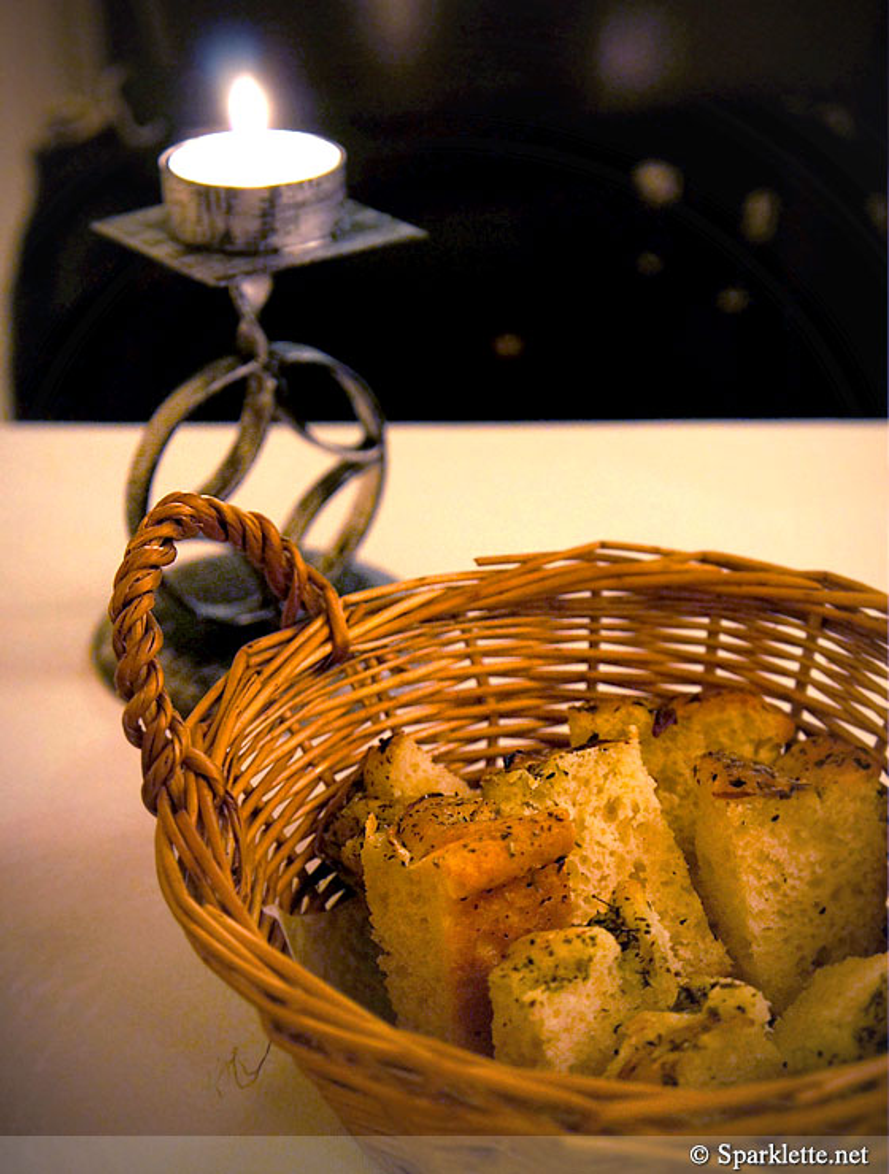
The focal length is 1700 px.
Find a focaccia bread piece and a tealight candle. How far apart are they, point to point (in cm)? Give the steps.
Focaccia bread piece: pixel (791, 865), depth ≈ 28.2 cm
Tealight candle: pixel (253, 183), depth ≈ 37.4 cm
Gap in the image plane ≈ 16.8 cm
Depth gap = 37.4 - 28.2 = 9.2 cm
Straight-line distance = √(gap in the image plane² + depth gap²) = √(16.8² + 9.2²) = 19.2 cm
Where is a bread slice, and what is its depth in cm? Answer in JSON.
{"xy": [461, 908], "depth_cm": 26.6}
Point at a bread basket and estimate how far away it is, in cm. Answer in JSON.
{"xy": [472, 716], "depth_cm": 33.7}
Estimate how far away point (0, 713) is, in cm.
37.4
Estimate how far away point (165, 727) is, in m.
0.264
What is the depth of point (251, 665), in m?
0.308
